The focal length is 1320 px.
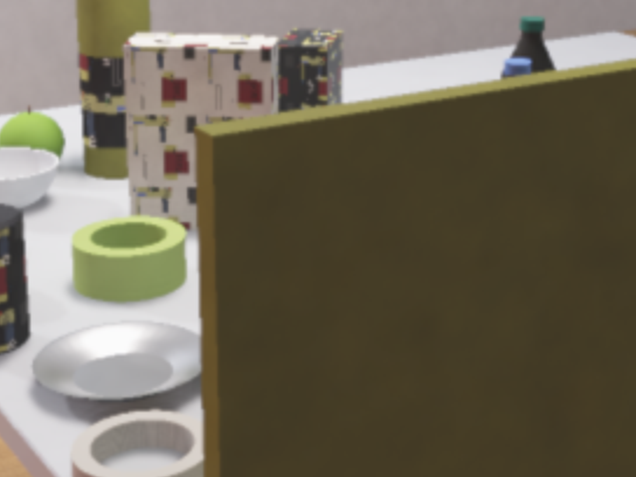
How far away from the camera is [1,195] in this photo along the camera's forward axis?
1.529 metres

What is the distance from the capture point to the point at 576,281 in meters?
0.836

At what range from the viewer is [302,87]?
1617mm

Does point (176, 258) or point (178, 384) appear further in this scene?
point (176, 258)

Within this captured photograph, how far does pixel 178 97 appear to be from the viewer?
144.6 cm

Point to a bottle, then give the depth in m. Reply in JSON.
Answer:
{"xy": [101, 40], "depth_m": 1.609}

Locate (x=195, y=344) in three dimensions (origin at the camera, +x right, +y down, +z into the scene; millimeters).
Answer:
(-106, 92, 1189)

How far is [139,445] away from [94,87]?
68.5cm

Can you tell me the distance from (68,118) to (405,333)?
4.108ft

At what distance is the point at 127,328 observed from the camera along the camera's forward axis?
4.010ft

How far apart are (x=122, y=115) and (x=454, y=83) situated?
0.681 m

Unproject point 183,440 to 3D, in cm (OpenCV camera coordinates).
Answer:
(-10.1, 15.3, 104.2)

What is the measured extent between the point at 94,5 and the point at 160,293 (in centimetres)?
44.0

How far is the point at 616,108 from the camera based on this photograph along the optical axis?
80.8cm

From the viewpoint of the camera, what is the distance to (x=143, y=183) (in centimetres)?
148.5

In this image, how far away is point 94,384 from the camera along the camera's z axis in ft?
3.766
